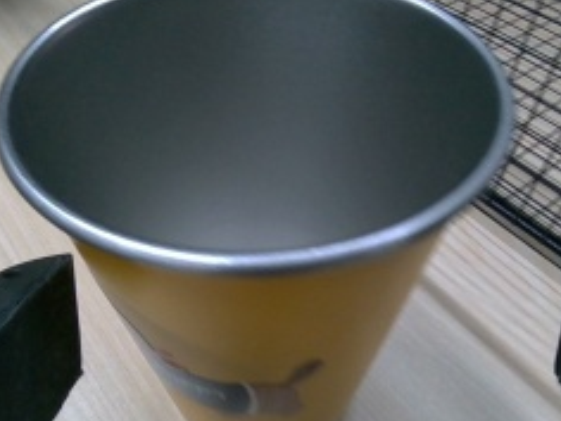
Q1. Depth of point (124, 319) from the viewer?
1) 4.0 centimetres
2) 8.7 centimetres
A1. 2)

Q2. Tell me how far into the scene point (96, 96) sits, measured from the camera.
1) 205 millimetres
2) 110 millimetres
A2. 2)

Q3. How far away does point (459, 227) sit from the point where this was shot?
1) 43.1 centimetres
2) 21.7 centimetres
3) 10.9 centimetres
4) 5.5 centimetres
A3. 2)

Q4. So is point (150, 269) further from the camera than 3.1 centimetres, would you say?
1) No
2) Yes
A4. 2)

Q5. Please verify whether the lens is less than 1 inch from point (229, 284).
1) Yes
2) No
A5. 2)

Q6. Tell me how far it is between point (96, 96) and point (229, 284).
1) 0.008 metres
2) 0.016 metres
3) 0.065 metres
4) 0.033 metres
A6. 3)

